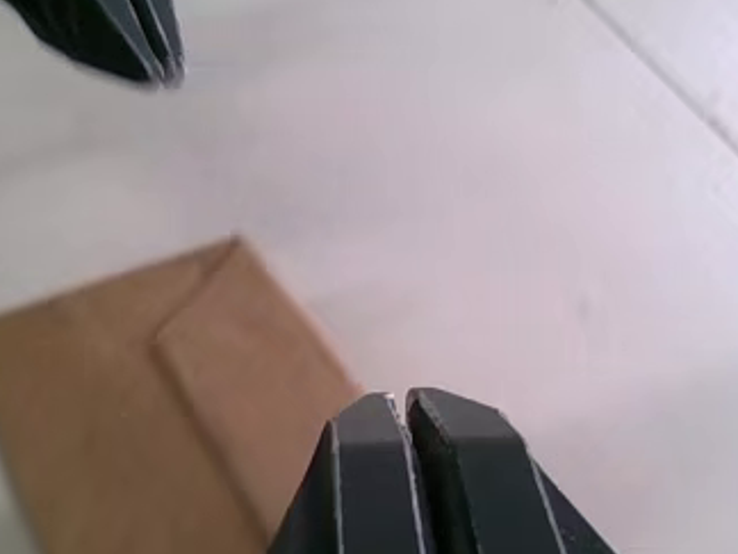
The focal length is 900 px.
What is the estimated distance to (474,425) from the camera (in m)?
0.08

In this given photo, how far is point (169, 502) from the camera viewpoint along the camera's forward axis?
0.15m

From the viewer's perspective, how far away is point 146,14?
19.3cm

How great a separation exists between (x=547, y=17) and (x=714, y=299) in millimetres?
157

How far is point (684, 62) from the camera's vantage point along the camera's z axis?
36.8cm

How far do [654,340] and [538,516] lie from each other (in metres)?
0.21

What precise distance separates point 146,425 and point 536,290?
0.504 feet

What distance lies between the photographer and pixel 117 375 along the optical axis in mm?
167

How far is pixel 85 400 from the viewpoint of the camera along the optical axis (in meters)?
0.16

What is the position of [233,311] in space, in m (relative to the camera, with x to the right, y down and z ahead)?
(-0.027, 0.007, 0.181)

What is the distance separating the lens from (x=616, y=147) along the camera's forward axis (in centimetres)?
33.1

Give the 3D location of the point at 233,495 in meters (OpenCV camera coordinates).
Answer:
(-0.023, 0.037, 0.147)

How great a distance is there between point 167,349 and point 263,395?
0.073 ft

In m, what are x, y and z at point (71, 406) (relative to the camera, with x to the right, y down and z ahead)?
(-0.054, 0.024, 0.161)

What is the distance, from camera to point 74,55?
0.640 feet

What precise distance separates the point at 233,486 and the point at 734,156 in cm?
25.2

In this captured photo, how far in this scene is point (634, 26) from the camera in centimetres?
38.4
